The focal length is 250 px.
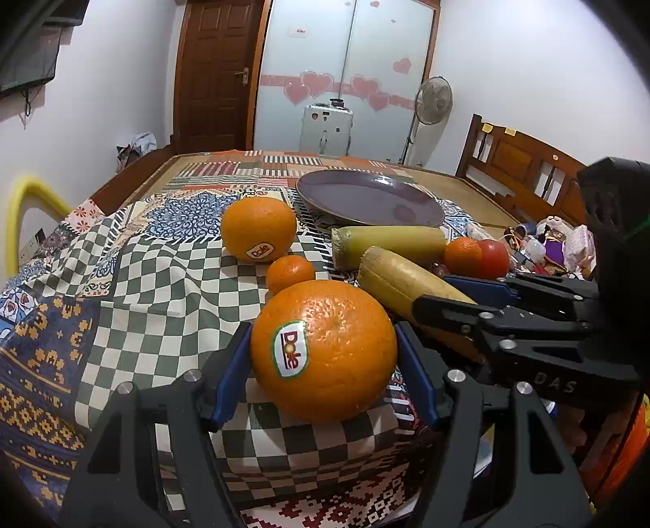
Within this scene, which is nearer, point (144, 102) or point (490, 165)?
point (490, 165)

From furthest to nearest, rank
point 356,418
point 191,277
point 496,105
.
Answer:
point 496,105, point 191,277, point 356,418

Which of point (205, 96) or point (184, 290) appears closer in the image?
point (184, 290)

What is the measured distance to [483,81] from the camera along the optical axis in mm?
1169

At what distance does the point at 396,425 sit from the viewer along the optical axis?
0.355 feet

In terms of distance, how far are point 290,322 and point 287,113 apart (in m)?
2.176

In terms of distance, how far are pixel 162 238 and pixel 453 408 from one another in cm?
26.4

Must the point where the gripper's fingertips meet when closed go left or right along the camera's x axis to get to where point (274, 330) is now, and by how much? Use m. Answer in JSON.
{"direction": "left", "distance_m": 0.019}

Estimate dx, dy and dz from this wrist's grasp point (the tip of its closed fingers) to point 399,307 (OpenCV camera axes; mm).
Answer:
(48, -6, 23)

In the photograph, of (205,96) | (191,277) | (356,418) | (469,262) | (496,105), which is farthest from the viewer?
(205,96)

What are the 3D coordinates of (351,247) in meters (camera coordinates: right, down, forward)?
(0.020, -0.011, 0.194)

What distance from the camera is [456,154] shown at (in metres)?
1.625

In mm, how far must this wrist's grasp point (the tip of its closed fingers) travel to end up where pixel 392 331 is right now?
40

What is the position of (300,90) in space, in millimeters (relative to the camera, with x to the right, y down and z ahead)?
(-207, -1424, 1721)

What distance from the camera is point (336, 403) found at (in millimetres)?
81

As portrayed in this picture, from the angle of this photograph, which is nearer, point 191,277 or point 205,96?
point 191,277

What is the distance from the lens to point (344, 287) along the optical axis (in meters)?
0.109

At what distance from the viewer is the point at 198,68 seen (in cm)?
173.5

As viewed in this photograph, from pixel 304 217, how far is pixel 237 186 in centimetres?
63.3

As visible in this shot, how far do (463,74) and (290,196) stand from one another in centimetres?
205.8

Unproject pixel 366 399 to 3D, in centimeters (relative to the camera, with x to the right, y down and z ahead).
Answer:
(1.6, 5.3, 8.6)

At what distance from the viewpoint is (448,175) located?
5.076 feet

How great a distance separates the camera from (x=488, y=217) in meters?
1.015

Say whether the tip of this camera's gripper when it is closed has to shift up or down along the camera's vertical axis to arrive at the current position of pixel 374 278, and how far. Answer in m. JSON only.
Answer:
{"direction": "up", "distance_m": 0.024}

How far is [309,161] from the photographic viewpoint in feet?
3.849

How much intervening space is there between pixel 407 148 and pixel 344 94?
0.724 m

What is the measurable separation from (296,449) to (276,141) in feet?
7.275
